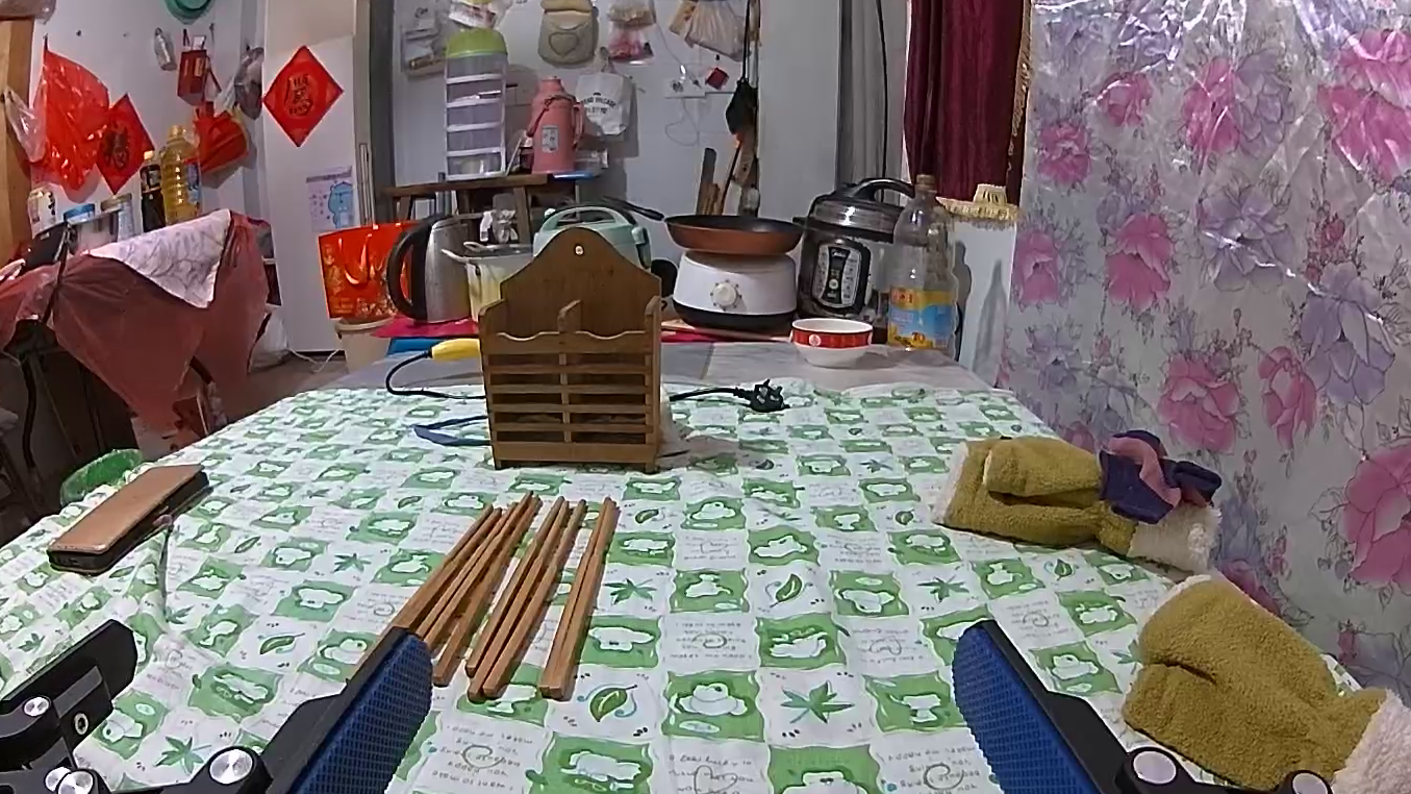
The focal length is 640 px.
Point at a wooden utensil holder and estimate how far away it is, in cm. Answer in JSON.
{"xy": [568, 344], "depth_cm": 50.1}
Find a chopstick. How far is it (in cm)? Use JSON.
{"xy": [574, 626], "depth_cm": 32.1}
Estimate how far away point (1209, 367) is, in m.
0.430
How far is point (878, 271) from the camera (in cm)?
104.6
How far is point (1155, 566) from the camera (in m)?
0.362
